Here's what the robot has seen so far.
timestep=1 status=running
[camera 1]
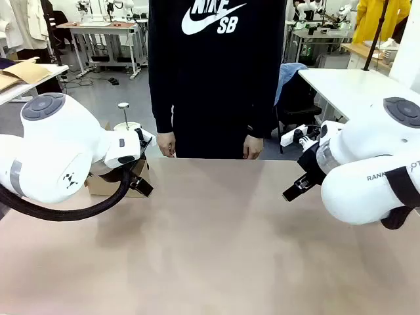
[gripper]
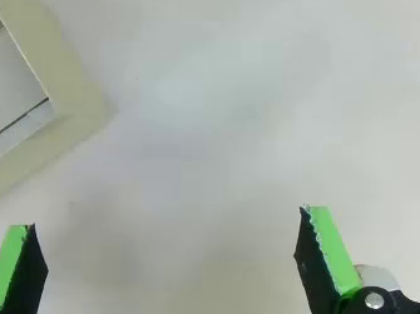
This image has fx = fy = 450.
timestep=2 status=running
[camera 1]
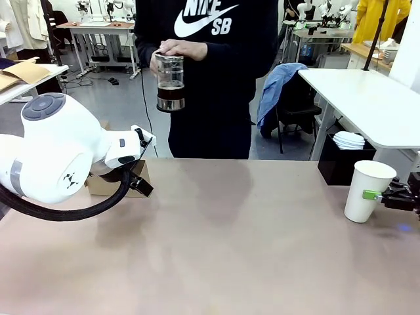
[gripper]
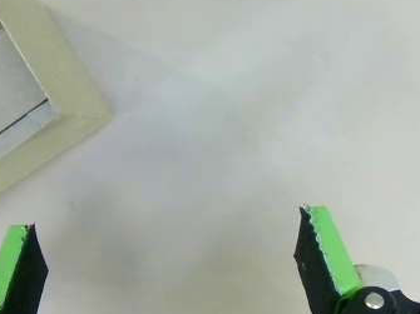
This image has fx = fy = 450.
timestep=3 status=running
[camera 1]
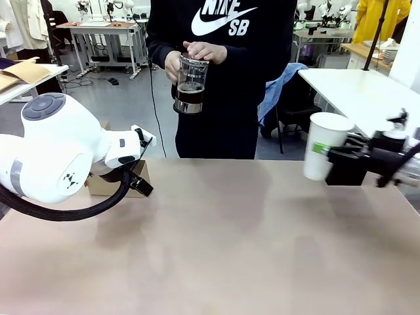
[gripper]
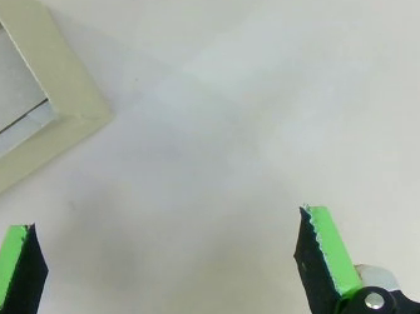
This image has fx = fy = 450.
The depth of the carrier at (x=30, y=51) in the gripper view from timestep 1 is 16.5 centimetres.
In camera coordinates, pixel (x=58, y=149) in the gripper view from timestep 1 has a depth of 22.5 centimetres.
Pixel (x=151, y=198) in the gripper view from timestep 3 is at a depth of 24.4 centimetres.
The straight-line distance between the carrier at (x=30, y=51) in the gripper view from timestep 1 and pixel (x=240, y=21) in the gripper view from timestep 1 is 11.9 centimetres.
